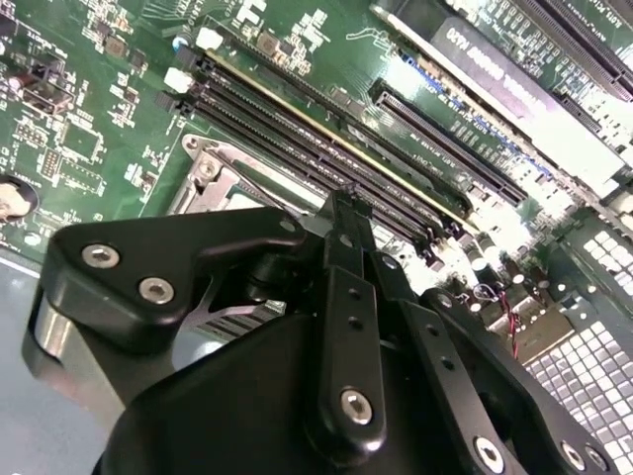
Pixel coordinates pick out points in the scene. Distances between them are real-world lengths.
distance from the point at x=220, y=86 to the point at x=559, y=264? 20.0 centimetres
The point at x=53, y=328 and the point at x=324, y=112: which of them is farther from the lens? The point at x=324, y=112
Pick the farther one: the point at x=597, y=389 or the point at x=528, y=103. The point at x=597, y=389
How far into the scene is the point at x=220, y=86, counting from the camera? 16.7 centimetres
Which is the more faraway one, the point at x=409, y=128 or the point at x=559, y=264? The point at x=559, y=264
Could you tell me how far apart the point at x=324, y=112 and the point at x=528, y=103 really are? 8.8 centimetres
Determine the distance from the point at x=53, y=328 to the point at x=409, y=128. 14.9 centimetres
